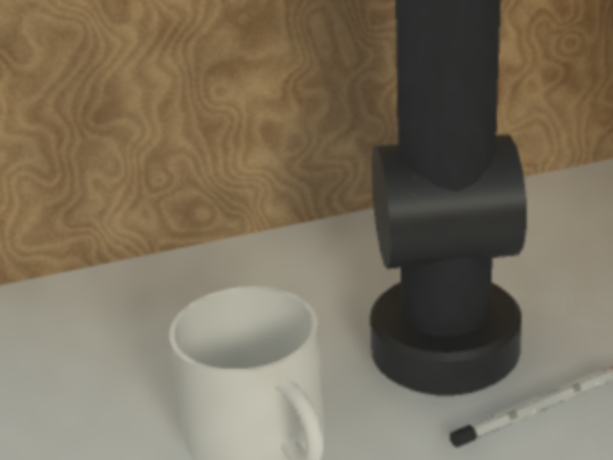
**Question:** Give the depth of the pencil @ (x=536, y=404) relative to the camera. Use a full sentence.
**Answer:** The pencil @ (x=536, y=404) is at a depth of 74.5 cm.

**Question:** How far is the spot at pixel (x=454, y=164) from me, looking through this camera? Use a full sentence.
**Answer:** The camera depth at the spot at pixel (x=454, y=164) is 70.4 cm.

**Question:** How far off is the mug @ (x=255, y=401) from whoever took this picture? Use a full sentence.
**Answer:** Judging by eye, the mug @ (x=255, y=401) is 68.8 cm from the camera.

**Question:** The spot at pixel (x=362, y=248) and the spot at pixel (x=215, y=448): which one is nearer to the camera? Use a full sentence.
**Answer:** Between the spot at pixel (x=362, y=248) and the spot at pixel (x=215, y=448), the one closer to the camera is the spot at pixel (x=215, y=448).

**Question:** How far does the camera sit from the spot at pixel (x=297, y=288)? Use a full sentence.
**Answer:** The spot at pixel (x=297, y=288) is at a depth of 89.0 cm.

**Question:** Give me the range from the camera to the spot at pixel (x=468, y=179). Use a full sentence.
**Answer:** The estimated depth of the spot at pixel (x=468, y=179) from the camera is 71.2 cm.

